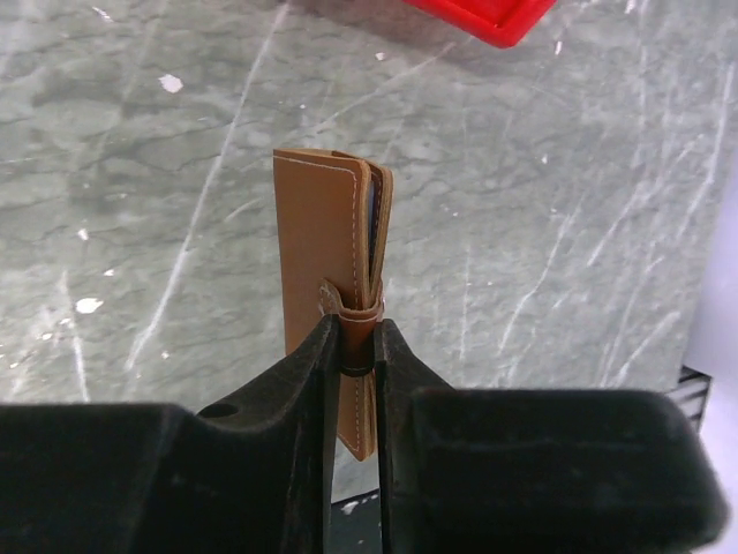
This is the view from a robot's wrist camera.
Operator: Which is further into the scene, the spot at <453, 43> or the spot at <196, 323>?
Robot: spot at <453, 43>
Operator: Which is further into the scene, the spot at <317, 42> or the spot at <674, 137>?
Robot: spot at <674, 137>
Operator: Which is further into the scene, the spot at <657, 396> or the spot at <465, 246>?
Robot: spot at <465, 246>
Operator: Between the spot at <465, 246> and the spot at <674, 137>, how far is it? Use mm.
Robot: 228
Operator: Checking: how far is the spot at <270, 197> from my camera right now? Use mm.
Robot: 209
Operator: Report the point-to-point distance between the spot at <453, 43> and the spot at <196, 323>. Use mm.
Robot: 193
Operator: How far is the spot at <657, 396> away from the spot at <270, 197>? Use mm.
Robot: 193
